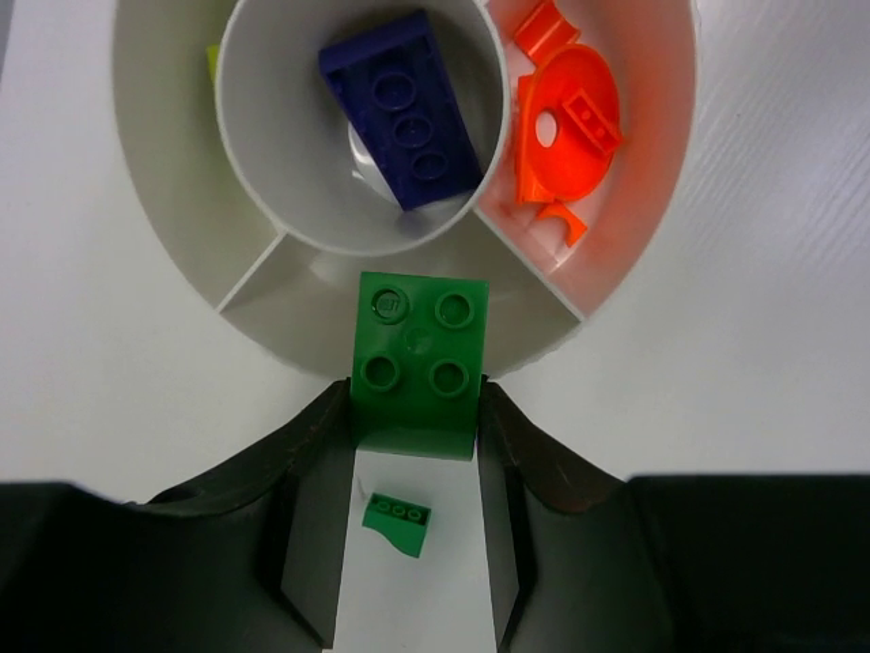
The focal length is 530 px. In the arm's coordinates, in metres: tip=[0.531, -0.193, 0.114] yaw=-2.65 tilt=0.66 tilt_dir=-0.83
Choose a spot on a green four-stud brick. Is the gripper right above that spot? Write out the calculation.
Green four-stud brick: pixel (419, 351)
Going straight down, the gripper lands at: (415, 393)
Gap right in the image ≈ 0.004 m
Gap up in the image ≈ 0.017 m
Image right, in the arm's axes = (cos(yaw), sin(yaw)) = (cos(-2.65), sin(-2.65)) = (-0.882, -0.472)
Image up, in the arm's axes = (-sin(yaw), cos(yaw)) = (0.472, -0.882)
Move = gap right × image right + gap up × image up = 0.004 × (-0.882, -0.472) + 0.017 × (0.472, -0.882) = (0.004, -0.017) m
New position = tip + move = (0.531, -0.193) + (0.004, -0.017) = (0.535, -0.210) m
Distance to move = √(0.004² + (-0.017)²) = 0.017 m
Lined up (within 0.02 m)? 0.017 < 0.02, so yes
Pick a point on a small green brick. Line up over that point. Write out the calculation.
Small green brick: pixel (397, 521)
Going straight down, the gripper lands at: (415, 393)
Gap right in the image ≈ -0.031 m
Gap up in the image ≈ -0.099 m
Image right, in the arm's axes = (cos(yaw), sin(yaw)) = (cos(-2.65), sin(-2.65)) = (-0.882, -0.472)
Image up, in the arm's axes = (-sin(yaw), cos(yaw)) = (0.472, -0.882)
Move = gap right × image right + gap up × image up = -0.031 × (-0.882, -0.472) + (-0.099) × (0.472, -0.882) = (-0.019, 0.102) m
New position = tip + move = (0.531, -0.193) + (-0.019, 0.102) = (0.512, -0.091) m
Distance to move = √((-0.019)² + 0.102²) = 0.104 m
Lined up to begin with (within 0.02 m)? 0.104 ≥ 0.02, so no
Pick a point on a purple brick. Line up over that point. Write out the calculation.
Purple brick: pixel (404, 125)
Going straight down, the gripper lands at: (415, 393)
Gap right in the image ≈ -0.010 m
Gap up in the image ≈ 0.075 m
Image right, in the arm's axes = (cos(yaw), sin(yaw)) = (cos(-2.65), sin(-2.65)) = (-0.882, -0.472)
Image up, in the arm's axes = (-sin(yaw), cos(yaw)) = (0.472, -0.882)
Move = gap right × image right + gap up × image up = -0.010 × (-0.882, -0.472) + 0.075 × (0.472, -0.882) = (0.044, -0.061) m
New position = tip + move = (0.531, -0.193) + (0.044, -0.061) = (0.575, -0.254) m
Distance to move = √(0.044² + (-0.061)²) = 0.075 m
Lined up to begin with (within 0.02 m)? 0.075 ≥ 0.02, so no
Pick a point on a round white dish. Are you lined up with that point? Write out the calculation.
Round white dish: pixel (177, 259)
Going straight down, the gripper lands at: (415, 393)
Gap right in the image ≈ -0.070 m
Gap up in the image ≈ 0.037 m
Image right, in the arm's axes = (cos(yaw), sin(yaw)) = (cos(-2.65), sin(-2.65)) = (-0.882, -0.472)
Image up, in the arm's axes = (-sin(yaw), cos(yaw)) = (0.472, -0.882)
Move = gap right × image right + gap up × image up = -0.070 × (-0.882, -0.472) + 0.037 × (0.472, -0.882) = (0.079, 0.000) m
New position = tip + move = (0.531, -0.193) + (0.079, 0.000) = (0.610, -0.193) m
Distance to move = √(0.079² + 0.000²) = 0.079 m
Lined up (within 0.02 m)? 0.079 ≥ 0.02, so no
